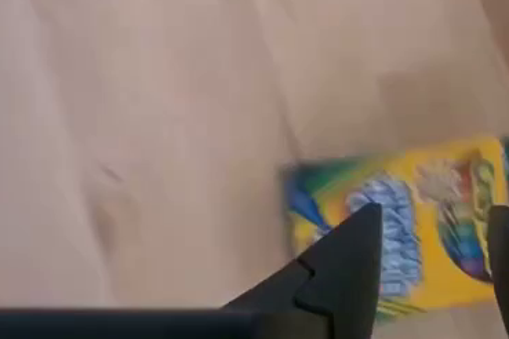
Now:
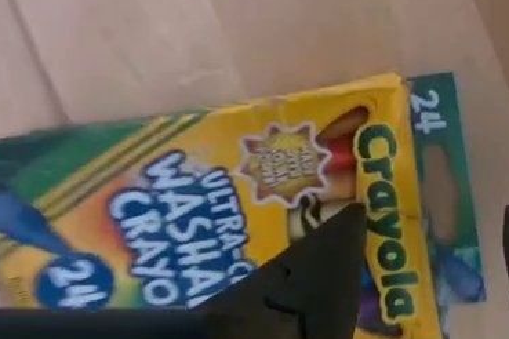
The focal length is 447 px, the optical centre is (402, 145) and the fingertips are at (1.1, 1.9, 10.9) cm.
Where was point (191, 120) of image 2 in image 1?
[390, 155]
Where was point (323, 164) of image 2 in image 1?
[455, 181]
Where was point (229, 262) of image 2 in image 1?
[403, 234]
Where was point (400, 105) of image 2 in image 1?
[496, 148]
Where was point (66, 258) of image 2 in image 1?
[321, 228]
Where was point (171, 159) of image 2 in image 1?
[378, 175]
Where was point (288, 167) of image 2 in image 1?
[437, 182]
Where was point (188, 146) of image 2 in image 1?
[388, 169]
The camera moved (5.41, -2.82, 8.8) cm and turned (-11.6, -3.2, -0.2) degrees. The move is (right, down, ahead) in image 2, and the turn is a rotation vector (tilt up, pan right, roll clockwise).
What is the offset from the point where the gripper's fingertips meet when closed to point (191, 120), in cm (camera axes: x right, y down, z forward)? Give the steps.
Same point in image 1: (390, 155)
Lens distortion: small
Corrected for the turn = (390, 155) rotated by (11.6, 3.2, 0.2) degrees = (415, 64)
Shift in x = 415 - 191 = 224 px
Pixels from centre = 415 - 402 = 13 px
Depth = (focal length · move right - pixels from centre · move ahead) / shift = (447 · 5.41 - 13 · 8.8) / 224 = (2418.27 - 114.4) / 224 = 2303.87 / 224 = 10.3 cm
Right of the camera = (x - centre x) · depth / focal length = (191 - 402) · 10.3 / 447 = -4.9 cm
Down from the camera = (y - centre y) · depth / focal length = (120 - 145) · 10.3 / 447 = -0.6 cm
Offset = (right, down, depth) - fingertips = (-4.9, -0.6, 10.3) - (1.1, 1.9, 10.9) = (-6.0, -2.5, -0.6) cm
Between the fingers? no
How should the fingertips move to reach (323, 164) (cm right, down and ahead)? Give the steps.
Same point in image 1: (455, 181)
Lens distortion: small
Corrected for the turn = (455, 181) rotated by (11.6, 3.2, 0.2) degrees = (481, 90)
Shift in x = 481 - 323 = 158 px
Pixels from centre = 481 - 402 = 79 px
Depth = (focal length · move right - pixels from centre · move ahead) / shift = (447 · 5.41 - 79 · 8.8) / 158 = (2418.27 - 695.2) / 158 = 1723.07 / 158 = 10.9 cm
Right of the camera = (x - centre x) · depth / focal length = (323 - 402) · 10.9 / 447 = -1.9 cm
Down from the camera = (y - centre y) · depth / focal length = (164 - 145) · 10.9 / 447 = 0.5 cm
Offset = (right, down, depth) - fingertips = (-1.9, 0.5, 10.9) - (1.1, 1.9, 10.9) = (-3.0, -1.4, 0.0) cm
Between the fingers? maybe
